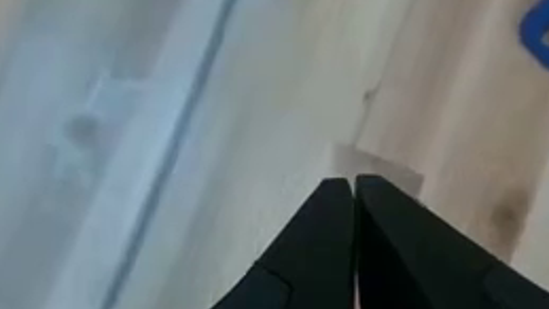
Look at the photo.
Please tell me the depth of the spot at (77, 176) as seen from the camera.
Roughly 12.4 in
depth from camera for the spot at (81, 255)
Roughly 12.2 in
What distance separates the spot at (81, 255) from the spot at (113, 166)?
Roughly 1.6 in
